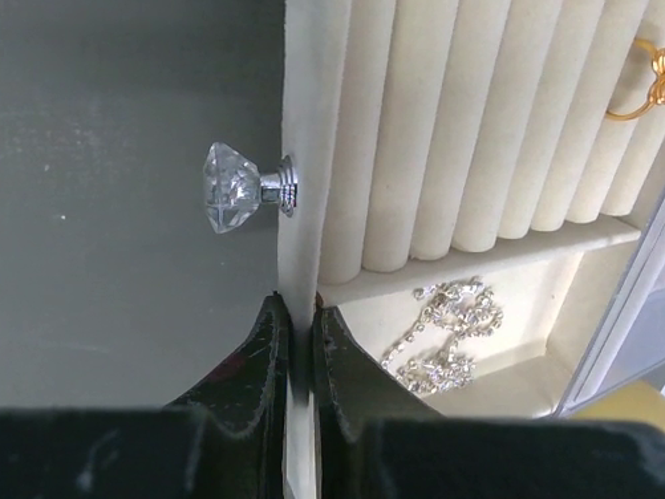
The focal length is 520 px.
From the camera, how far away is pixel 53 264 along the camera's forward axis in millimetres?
205

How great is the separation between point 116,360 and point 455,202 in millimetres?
174

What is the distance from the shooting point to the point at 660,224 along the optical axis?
207 millimetres

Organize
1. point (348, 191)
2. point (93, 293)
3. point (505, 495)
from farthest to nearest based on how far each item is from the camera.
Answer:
point (93, 293) > point (348, 191) > point (505, 495)

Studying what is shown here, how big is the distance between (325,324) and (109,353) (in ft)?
0.54

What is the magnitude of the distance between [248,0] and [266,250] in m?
0.11

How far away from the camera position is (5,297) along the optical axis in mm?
204

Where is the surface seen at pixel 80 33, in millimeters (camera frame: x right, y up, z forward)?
(-82, 70, 164)

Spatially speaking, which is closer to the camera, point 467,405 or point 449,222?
point 449,222

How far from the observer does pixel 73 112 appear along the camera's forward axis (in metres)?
0.18

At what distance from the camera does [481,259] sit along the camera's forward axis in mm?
193

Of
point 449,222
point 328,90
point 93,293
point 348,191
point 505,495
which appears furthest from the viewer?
point 93,293

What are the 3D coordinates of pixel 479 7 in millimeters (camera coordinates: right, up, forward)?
(43, 70, 149)

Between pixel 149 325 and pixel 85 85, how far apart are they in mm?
115

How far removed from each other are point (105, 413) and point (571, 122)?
19.5 centimetres

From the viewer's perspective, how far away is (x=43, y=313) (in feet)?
0.70

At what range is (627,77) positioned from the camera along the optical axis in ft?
0.63

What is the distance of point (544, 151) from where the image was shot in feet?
0.62

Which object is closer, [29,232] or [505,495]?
[505,495]

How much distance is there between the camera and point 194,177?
210mm

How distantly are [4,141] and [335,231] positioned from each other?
11.7cm

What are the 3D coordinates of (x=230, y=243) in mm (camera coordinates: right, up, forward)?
(-46, 3, 236)

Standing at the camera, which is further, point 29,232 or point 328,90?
point 29,232
